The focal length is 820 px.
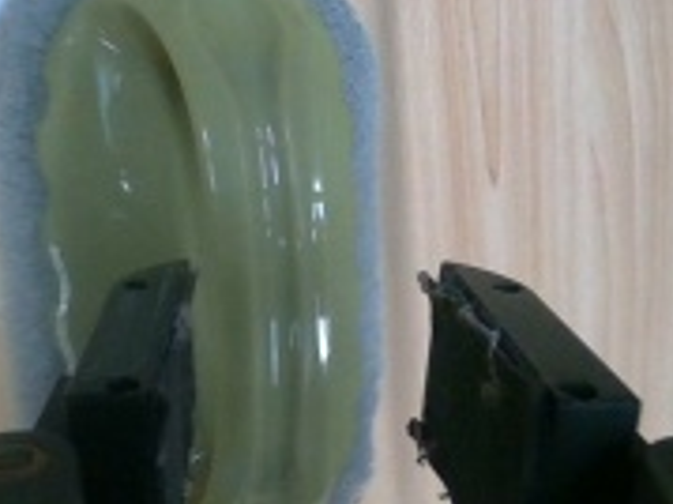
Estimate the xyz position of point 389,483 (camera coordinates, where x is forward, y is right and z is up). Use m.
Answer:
(0.251, 0.016, -0.071)

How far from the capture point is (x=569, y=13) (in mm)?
278

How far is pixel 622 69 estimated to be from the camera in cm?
29.6

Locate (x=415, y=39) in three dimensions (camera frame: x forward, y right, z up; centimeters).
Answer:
(24.0, 2.1, 6.0)

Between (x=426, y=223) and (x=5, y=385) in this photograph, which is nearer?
(x=5, y=385)

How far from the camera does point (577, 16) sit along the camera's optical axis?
28.0 cm

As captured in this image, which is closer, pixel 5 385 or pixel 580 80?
pixel 5 385

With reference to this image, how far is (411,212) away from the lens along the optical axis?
246mm

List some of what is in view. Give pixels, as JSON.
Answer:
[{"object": "yellow-green oval dish", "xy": [223, 126]}]

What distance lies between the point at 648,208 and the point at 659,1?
7.2cm

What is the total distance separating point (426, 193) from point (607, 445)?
0.174 metres

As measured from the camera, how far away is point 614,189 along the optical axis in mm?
300

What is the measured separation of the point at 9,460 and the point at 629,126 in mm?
275

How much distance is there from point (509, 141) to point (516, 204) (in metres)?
0.021

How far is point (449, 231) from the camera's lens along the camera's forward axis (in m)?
0.256

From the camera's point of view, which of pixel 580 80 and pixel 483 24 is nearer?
pixel 483 24

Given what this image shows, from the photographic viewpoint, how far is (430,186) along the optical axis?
0.249m

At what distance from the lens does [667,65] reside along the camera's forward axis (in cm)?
31.1
